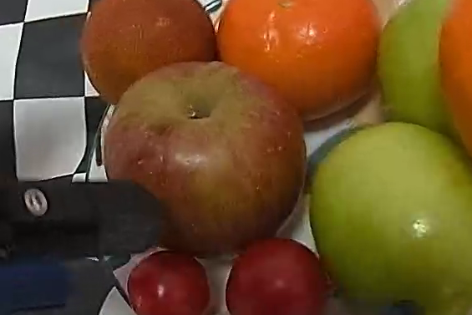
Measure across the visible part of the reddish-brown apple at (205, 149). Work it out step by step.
True size ≈ 6.3 cm
Opposite edges: (145, 77), (275, 232)
Size in the image = √((275 − 145)² + (232 − 77)²) = 202 px
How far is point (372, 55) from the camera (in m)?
0.171
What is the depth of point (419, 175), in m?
0.122
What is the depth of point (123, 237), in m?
0.123
